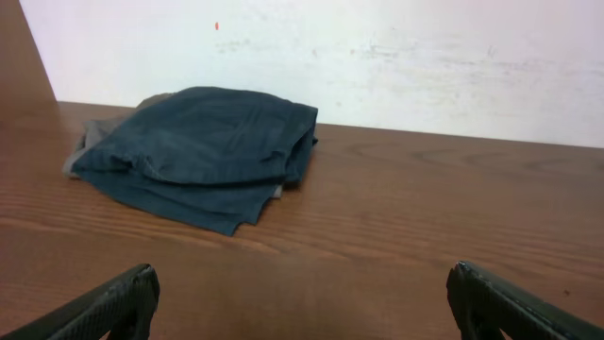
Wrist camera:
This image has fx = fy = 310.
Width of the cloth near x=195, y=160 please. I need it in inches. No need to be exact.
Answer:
I'd put it at 10 inches.
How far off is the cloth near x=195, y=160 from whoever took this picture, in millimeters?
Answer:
Approximately 364 millimeters.
